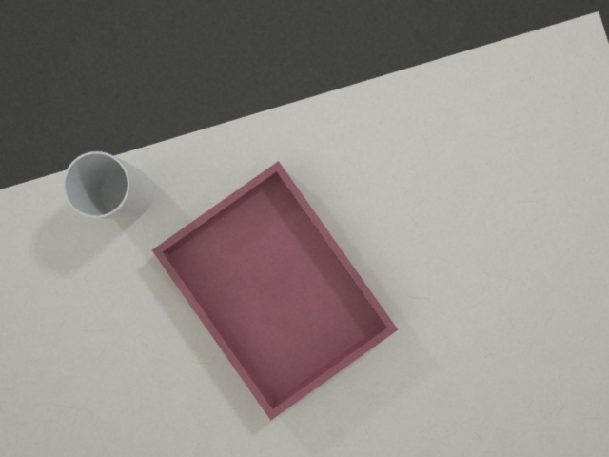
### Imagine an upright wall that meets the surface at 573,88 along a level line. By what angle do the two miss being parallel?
90°

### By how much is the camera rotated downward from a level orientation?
89°

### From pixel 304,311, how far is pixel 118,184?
228 mm

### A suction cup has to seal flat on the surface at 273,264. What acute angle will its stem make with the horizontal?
90°

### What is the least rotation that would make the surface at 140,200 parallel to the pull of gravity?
1°

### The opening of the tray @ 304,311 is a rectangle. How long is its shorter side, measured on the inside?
134 mm

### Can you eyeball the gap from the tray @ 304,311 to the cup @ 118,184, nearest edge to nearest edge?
39 mm

